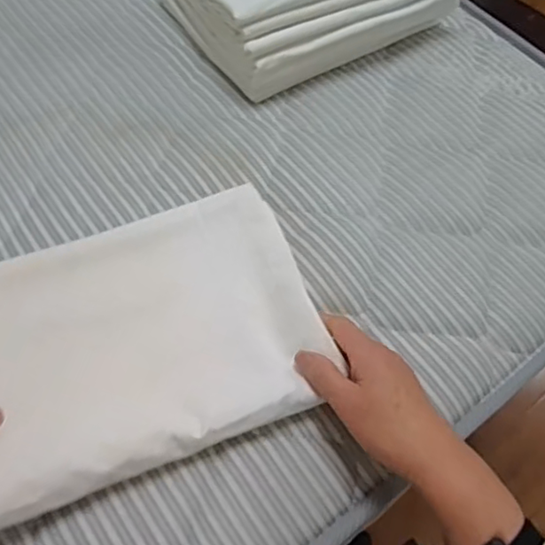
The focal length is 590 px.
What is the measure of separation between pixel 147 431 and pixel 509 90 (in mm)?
549

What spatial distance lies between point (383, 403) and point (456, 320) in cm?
15.3

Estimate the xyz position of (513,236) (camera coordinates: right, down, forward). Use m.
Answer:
(0.233, -0.036, 0.567)

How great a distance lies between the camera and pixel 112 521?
430 mm

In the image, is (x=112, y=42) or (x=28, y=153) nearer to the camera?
(x=28, y=153)

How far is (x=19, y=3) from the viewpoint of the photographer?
0.726 m

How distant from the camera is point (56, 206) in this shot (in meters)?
0.550

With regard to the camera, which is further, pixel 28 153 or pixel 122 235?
pixel 28 153

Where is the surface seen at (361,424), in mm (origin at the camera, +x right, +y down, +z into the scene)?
(60, 102, 409)

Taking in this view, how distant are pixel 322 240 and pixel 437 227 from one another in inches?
4.55

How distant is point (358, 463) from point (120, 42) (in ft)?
1.732

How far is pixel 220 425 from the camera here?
43.5cm

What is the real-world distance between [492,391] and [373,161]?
0.812 feet

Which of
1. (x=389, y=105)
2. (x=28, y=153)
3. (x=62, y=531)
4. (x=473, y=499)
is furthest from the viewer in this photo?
(x=389, y=105)

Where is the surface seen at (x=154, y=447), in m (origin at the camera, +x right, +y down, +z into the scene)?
(-0.082, 0.121, 0.425)

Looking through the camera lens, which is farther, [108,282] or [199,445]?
[108,282]

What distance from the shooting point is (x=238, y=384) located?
45.0 centimetres

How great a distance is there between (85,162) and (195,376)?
0.840ft

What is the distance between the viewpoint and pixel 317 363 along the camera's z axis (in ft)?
1.457

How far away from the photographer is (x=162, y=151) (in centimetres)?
58.7

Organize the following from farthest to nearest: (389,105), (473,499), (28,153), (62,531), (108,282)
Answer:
(389,105), (28,153), (108,282), (62,531), (473,499)

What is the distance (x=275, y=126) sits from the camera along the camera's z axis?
61.2cm

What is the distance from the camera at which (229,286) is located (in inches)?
19.44
